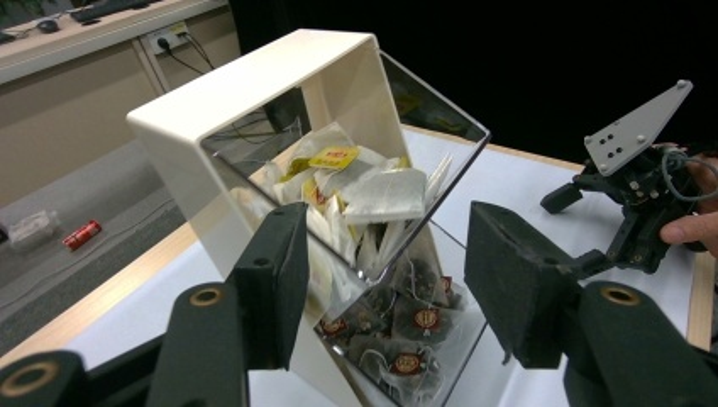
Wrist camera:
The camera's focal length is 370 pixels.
What's the range from the camera to point <595, 175>? Reply in plain English. From the look of it, point <595, 175> is 38.8 cm from the camera.
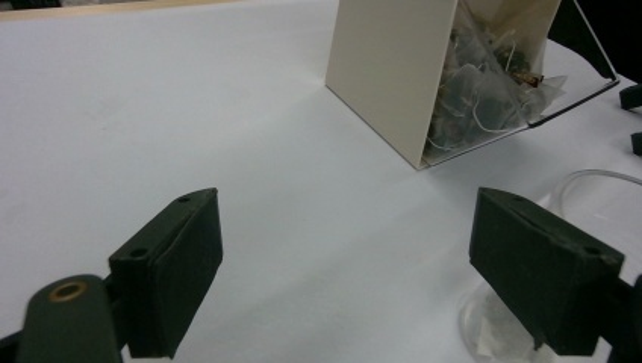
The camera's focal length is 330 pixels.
What's the range from the camera to point <373, 141>? Reply in plain English. From the look of it, point <373, 141> is 27.0 cm from the camera.
